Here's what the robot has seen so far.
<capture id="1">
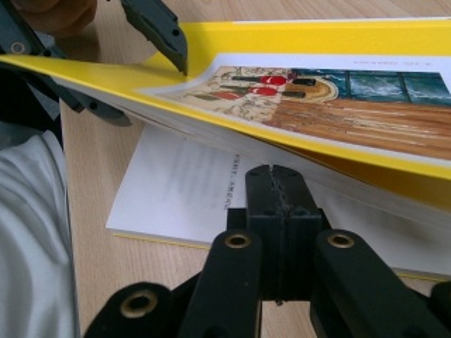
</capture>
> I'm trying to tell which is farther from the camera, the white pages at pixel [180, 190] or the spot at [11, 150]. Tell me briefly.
Farther: the spot at [11, 150]
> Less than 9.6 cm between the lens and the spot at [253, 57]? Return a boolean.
false
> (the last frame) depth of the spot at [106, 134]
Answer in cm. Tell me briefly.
Roughly 19.9 cm.
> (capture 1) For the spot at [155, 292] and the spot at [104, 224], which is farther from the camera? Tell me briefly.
The spot at [104, 224], by depth.
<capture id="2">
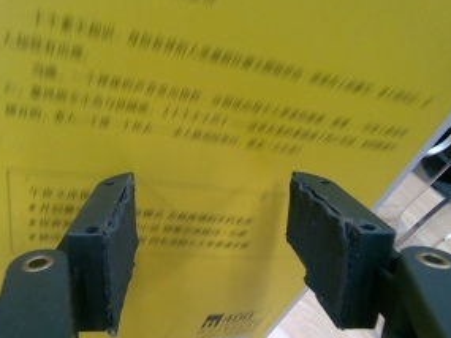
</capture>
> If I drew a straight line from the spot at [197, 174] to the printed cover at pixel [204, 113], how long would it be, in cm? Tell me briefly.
roughly 2.3 cm
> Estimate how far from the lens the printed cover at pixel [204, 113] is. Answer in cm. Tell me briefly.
Approximately 10.7 cm.
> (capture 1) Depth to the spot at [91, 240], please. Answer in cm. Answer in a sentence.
I'd say 16.8 cm.
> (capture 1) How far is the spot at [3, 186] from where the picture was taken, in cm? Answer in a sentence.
It's 25.0 cm away.
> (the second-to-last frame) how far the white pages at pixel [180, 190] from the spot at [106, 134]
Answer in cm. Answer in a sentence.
That's roughly 6.9 cm.
